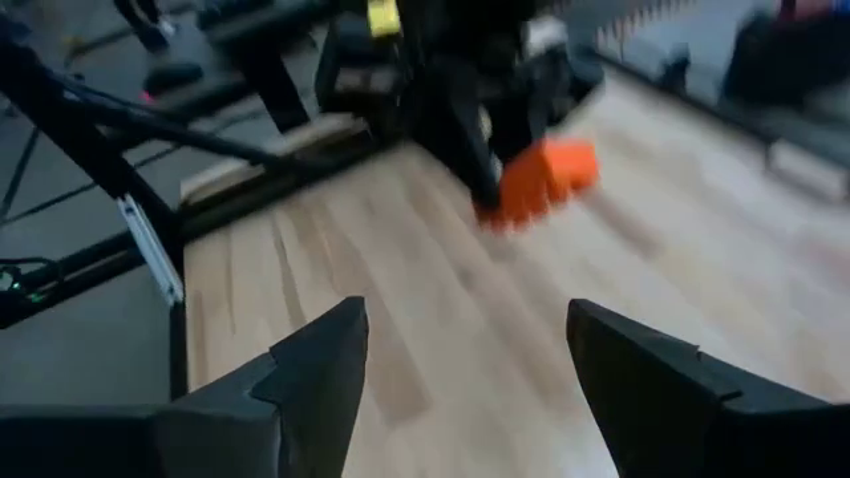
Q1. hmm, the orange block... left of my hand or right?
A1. right

